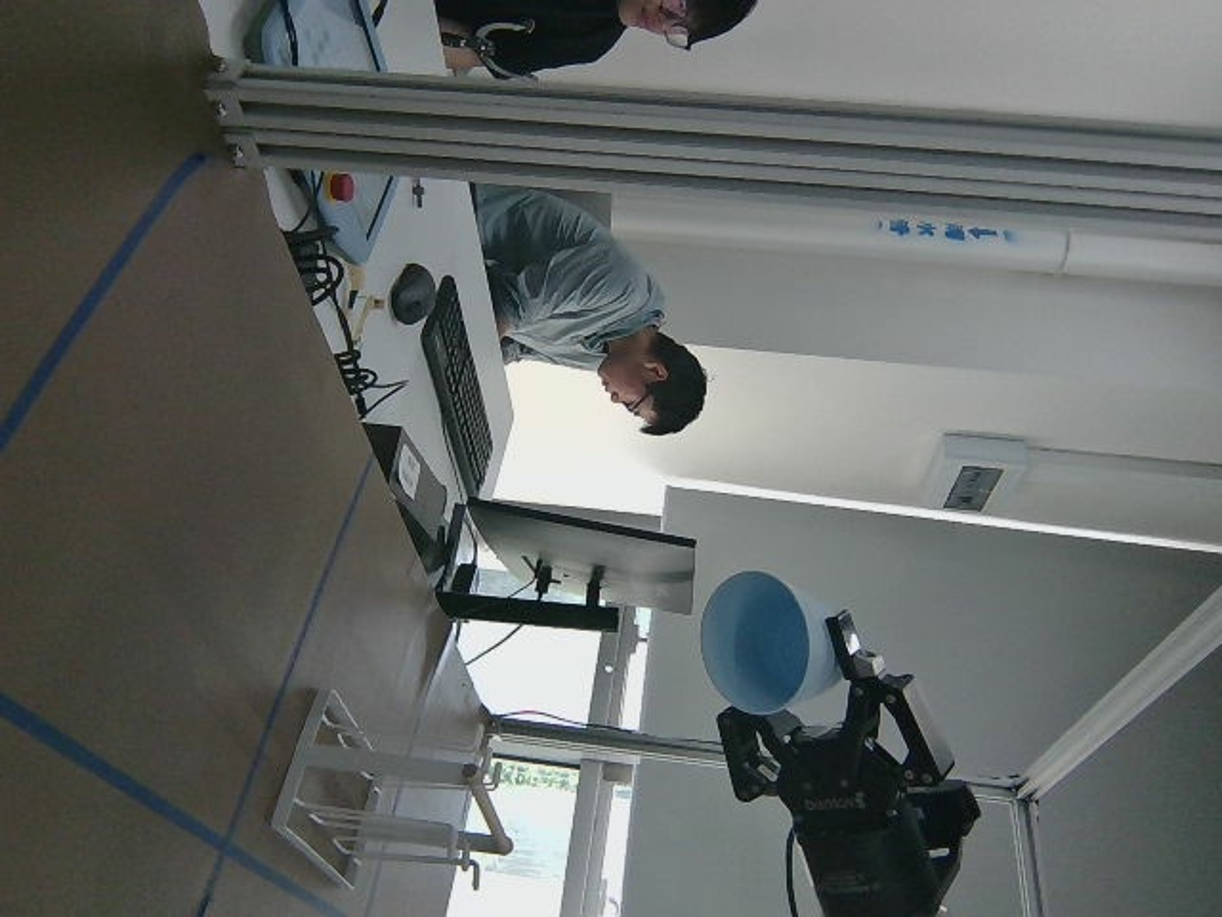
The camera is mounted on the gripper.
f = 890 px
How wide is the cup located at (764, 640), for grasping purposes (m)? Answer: Something like 0.09 m.
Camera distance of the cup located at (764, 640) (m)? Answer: Somewhere near 0.60 m.
